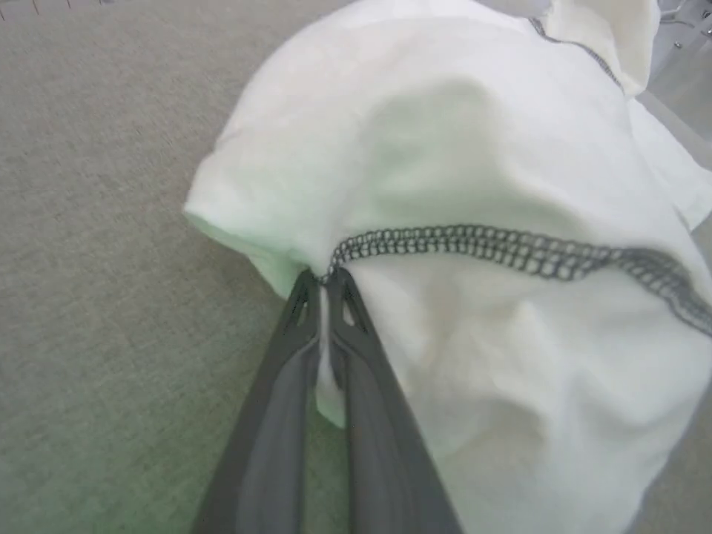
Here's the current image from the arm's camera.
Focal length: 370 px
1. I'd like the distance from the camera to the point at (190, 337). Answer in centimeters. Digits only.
9.8
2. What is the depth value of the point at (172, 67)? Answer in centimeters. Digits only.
14.6
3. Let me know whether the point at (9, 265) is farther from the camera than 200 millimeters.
No.
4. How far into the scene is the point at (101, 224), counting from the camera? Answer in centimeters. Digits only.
10.3
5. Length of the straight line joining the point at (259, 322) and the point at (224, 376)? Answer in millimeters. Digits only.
18
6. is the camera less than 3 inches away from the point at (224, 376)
No.
